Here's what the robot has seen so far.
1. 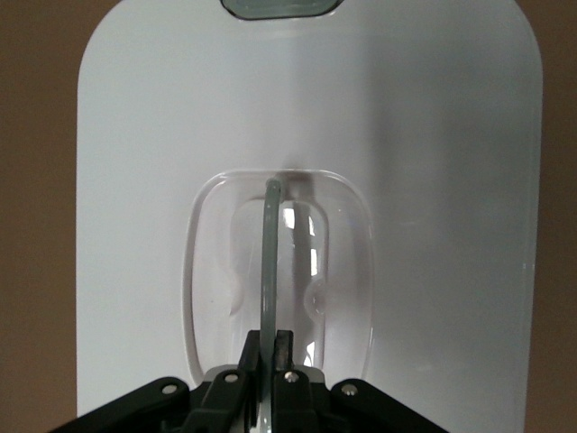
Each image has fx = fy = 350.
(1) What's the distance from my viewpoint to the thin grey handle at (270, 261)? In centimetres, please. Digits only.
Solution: 19.3
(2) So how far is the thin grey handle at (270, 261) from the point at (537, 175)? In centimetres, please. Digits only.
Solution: 17.1
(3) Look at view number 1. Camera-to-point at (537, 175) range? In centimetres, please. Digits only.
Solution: 21.3
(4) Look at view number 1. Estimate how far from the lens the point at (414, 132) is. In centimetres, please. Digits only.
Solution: 22.0
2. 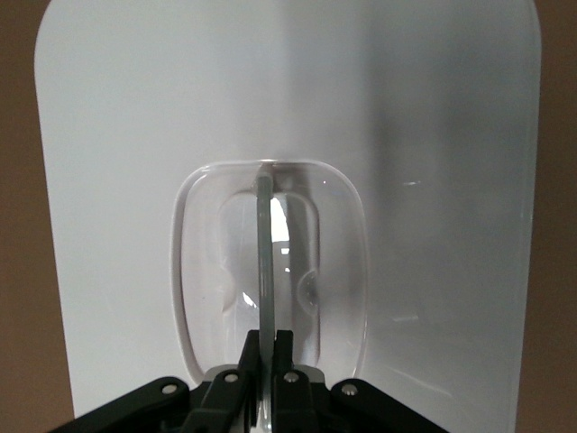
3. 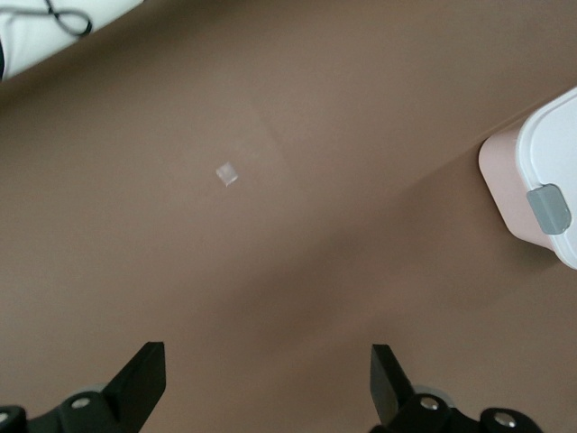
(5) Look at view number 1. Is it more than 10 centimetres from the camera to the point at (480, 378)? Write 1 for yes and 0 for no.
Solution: 1
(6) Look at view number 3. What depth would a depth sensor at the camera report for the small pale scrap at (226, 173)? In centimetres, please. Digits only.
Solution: 55.4
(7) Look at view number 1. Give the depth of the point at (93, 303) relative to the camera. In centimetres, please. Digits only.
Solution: 26.8
